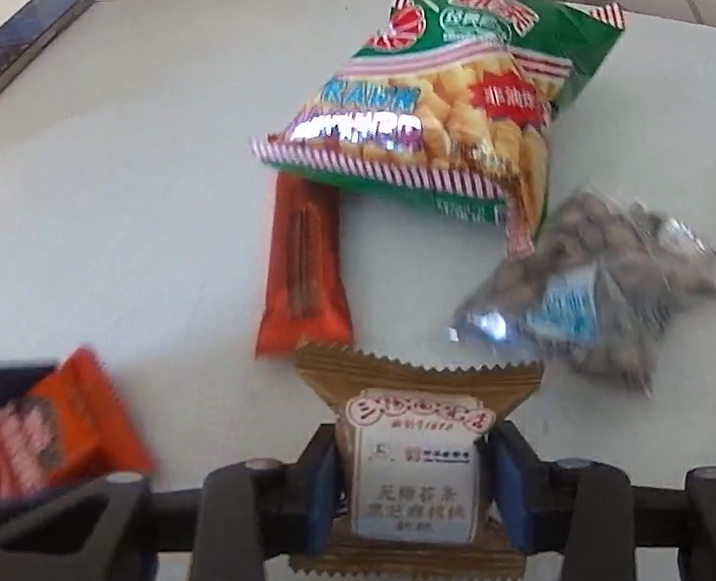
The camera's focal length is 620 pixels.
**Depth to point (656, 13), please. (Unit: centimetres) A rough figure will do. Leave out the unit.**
45

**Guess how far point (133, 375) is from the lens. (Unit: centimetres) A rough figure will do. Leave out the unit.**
22

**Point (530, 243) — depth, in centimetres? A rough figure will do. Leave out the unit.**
20

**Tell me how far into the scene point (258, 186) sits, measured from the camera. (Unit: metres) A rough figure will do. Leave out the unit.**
0.27

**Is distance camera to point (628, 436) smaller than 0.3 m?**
yes

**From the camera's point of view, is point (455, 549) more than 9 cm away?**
yes

